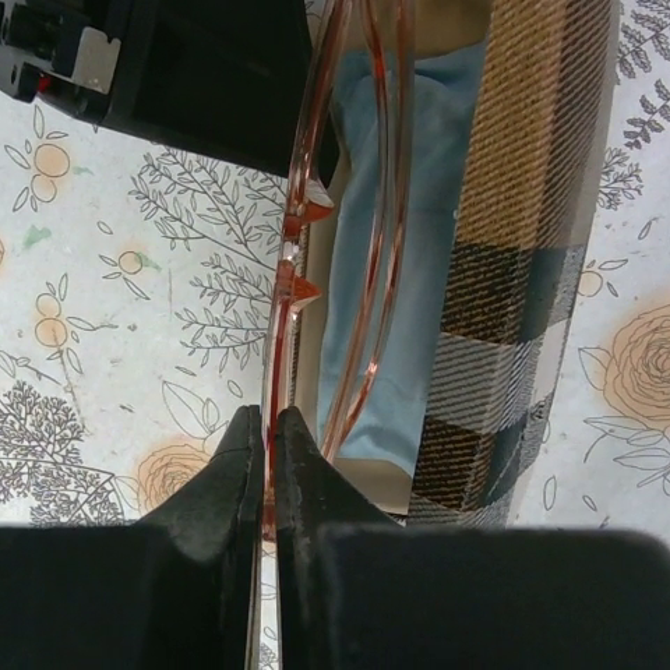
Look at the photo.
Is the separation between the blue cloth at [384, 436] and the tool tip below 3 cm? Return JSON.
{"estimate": false}
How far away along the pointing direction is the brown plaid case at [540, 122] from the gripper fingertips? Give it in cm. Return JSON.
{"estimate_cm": 0.9}
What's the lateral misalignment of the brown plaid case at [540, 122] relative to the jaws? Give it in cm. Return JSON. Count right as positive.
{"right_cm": 4.4}
